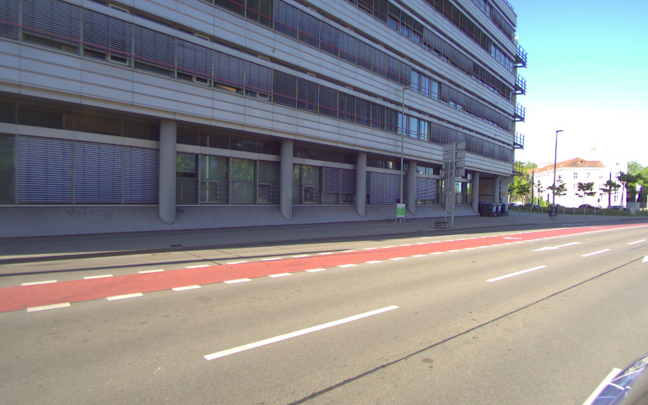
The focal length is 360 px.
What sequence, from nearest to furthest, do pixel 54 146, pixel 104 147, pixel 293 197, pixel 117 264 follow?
1. pixel 117 264
2. pixel 54 146
3. pixel 104 147
4. pixel 293 197

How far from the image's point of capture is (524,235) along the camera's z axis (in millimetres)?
17336

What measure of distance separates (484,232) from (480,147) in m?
17.9

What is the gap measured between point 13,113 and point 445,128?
1038 inches

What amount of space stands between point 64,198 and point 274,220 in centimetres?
835

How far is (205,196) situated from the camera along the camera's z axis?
16.3 m

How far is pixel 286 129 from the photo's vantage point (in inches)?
690

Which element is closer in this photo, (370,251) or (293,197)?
(370,251)

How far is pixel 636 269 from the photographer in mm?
8352

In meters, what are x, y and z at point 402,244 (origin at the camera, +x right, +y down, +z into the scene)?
(2.94, 1.51, 13.66)

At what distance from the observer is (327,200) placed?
70.7ft

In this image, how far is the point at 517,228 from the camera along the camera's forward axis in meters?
22.5

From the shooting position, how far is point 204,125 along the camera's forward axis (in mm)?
15530

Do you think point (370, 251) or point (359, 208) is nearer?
point (370, 251)

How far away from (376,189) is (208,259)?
16.5 metres

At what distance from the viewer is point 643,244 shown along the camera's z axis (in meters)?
13.9

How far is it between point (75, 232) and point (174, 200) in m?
3.42

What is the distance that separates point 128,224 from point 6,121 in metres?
4.67

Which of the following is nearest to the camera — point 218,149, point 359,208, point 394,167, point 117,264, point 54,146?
point 117,264

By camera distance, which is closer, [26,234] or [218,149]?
[26,234]

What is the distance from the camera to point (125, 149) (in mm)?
13760

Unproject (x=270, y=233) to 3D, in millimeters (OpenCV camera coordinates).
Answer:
(-2247, 1259, 15336)

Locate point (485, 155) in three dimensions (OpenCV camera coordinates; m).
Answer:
(15.57, -4.37, 34.95)
